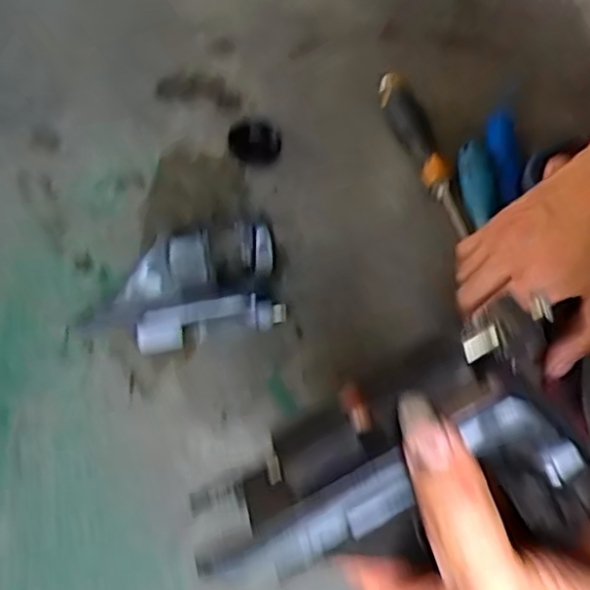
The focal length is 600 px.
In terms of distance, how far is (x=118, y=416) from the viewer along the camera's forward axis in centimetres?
39.8

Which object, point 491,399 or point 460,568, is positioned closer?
point 460,568

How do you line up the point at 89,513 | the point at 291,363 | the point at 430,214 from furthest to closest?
the point at 430,214 > the point at 291,363 > the point at 89,513

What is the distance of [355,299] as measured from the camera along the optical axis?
1.491ft

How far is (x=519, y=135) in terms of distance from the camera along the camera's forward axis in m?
0.53

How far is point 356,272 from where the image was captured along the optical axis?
46.1 centimetres

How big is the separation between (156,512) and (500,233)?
27.3cm

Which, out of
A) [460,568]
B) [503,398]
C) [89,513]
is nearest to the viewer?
[460,568]

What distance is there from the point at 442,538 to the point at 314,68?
45.8 cm

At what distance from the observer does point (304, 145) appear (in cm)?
52.3

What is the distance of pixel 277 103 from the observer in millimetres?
531

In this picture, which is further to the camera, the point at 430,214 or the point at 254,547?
the point at 430,214

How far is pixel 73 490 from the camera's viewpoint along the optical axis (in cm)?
38.1

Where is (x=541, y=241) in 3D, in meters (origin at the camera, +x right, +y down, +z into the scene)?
(0.137, -0.029, 0.331)

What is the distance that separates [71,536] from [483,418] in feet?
0.93

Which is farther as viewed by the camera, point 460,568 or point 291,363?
point 291,363

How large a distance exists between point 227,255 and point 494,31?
0.37 metres

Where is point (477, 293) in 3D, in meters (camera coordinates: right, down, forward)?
(0.112, -0.001, 0.368)

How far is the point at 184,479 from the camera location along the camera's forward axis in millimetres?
380

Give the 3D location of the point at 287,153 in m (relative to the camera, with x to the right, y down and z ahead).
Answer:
(-0.006, -0.123, 0.518)

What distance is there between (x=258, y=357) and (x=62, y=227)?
193mm

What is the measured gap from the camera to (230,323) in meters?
0.42

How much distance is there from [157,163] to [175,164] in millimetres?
18
